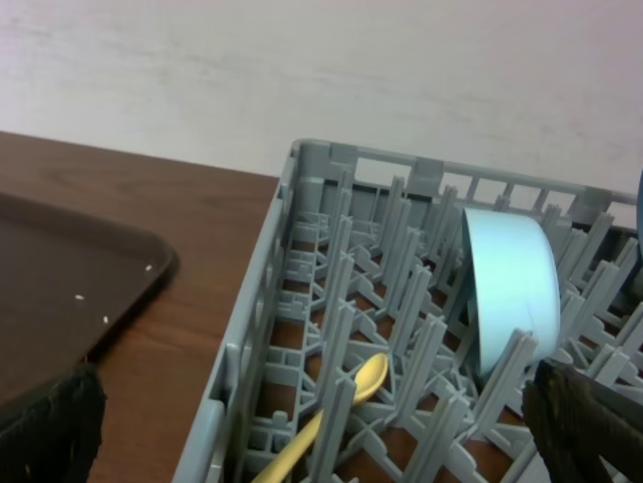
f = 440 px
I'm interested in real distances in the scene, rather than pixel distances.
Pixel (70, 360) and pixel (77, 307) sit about 5.5 cm from each other.
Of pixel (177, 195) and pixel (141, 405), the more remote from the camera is pixel (177, 195).
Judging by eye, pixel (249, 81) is 55.7 cm from the camera.
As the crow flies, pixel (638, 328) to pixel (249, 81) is 48.1 cm.
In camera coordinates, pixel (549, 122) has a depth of 56.8 cm.
